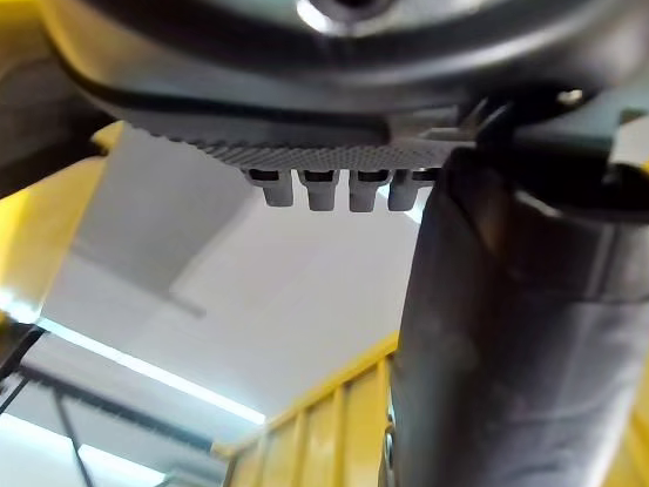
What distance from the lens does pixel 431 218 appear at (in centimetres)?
6.2

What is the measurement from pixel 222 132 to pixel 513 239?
1.97 inches

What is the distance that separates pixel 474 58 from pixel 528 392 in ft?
0.15

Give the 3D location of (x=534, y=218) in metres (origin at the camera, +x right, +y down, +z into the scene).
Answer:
(0.026, -0.003, 0.043)

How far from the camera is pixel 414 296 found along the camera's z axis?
0.07 metres

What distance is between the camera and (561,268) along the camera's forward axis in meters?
0.04

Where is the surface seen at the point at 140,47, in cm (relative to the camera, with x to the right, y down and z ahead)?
(-2.5, -2.6, 4.9)

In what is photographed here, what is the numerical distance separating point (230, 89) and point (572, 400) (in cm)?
6.5

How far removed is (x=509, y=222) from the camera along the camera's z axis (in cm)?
4.5

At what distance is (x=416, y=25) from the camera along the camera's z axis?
0.04 m

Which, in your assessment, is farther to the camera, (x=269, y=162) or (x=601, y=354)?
(x=269, y=162)

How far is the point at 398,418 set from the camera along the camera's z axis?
0.233 ft

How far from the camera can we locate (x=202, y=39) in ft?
0.15

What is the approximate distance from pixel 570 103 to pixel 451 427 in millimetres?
52

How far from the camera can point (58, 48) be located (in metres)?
0.05

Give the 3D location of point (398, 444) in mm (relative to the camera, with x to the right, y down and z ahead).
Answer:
(15, 41, 70)

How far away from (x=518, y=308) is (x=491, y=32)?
3.5 cm

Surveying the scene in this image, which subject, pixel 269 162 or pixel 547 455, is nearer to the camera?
pixel 547 455

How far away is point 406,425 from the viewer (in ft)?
0.22

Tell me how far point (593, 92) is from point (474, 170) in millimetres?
19

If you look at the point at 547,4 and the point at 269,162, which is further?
the point at 269,162
